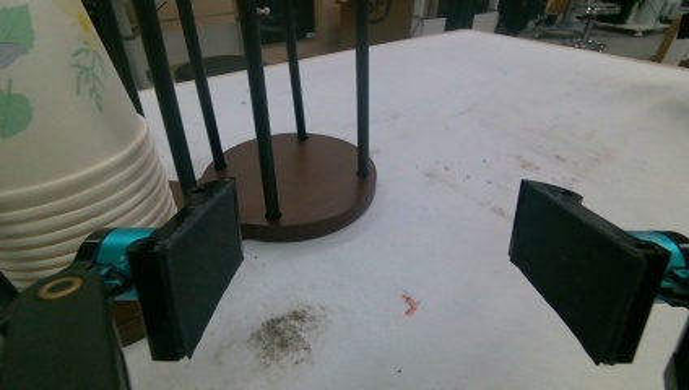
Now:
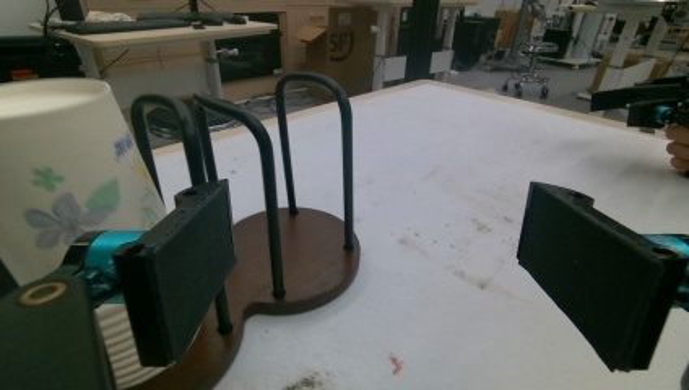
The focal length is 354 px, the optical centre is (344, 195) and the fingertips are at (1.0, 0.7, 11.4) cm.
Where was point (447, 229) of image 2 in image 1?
[484, 165]
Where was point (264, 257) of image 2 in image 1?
[262, 179]
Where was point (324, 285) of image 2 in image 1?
[329, 210]
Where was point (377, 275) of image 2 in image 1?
[396, 207]
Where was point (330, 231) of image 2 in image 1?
[344, 158]
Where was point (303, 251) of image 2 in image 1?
[309, 175]
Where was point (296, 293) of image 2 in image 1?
[295, 217]
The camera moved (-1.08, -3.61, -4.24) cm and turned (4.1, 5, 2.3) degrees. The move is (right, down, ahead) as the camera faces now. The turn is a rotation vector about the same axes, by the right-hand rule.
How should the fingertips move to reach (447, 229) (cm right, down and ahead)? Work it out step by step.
Match in image 1: (484, 165)
Lens distortion: small
Without the rotation = (484, 165) rotated by (-4.1, -5, -2.3) degrees = (448, 186)
Parallax in y = 186 − 229 = -43 px
Pixels from centre = 186 − 195 = -9 px
Depth = (focal length × move down − pixels from centre × move ahead) / parallax = (354 × (-3.61) − (-9) × (-4.24)) / (-43) = (-1277.94 − 38.16) / (-43) = -1316.1 / (-43) = 30.6 cm
Right of the camera = (x − centre x) × depth / focal length = (447 − 344) × 30.6 / 354 = 8.9 cm
Down from the camera = (y − centre y) × depth / focal length = (229 − 195) × 30.6 / 354 = 2.9 cm
Offset = (right, down, depth) − fingertips = (8.9, 2.9, 30.6) − (1.0, 0.7, 11.4) = (7.9, 2.2, 19.2) cm
Between the fingers? no
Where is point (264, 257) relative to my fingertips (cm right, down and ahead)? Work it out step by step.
Match in image 1: (262, 179)
Lens distortion: small
Without the rotation = (262, 179) rotated by (-4.1, -5, -2.3) degrees = (229, 208)
Parallax in y = 208 − 257 = -49 px
Pixels from centre = 208 − 195 = 13 px
Depth = (focal length × move down − pixels from centre × move ahead) / parallax = (354 × (-3.61) − 13 × (-4.24)) / (-49) = (-1277.94 − (-55.12)) / (-49) = -1222.82 / (-49) = 25.0 cm
Right of the camera = (x − centre x) × depth / focal length = (264 − 344) × 25.0 / 354 = -5.6 cm
Down from the camera = (y − centre y) × depth / focal length = (257 − 195) × 25.0 / 354 = 4.4 cm
Offset = (right, down, depth) − fingertips = (-5.6, 4.4, 25.0) − (1.0, 0.7, 11.4) = (-6.6, 3.7, 13.6) cm
Between the fingers? no
